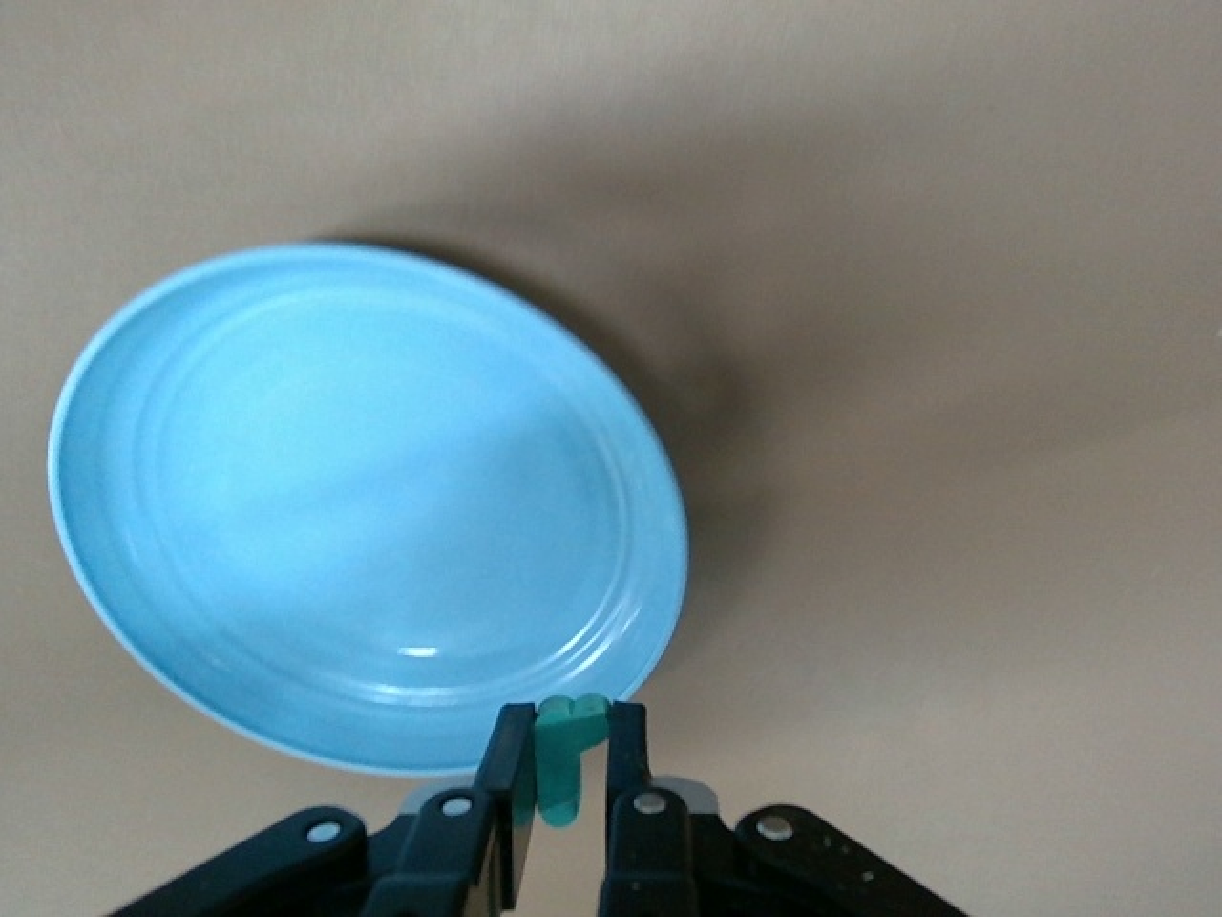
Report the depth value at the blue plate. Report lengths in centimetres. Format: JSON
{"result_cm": 24.9}

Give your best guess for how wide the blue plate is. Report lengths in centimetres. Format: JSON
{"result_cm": 19.3}

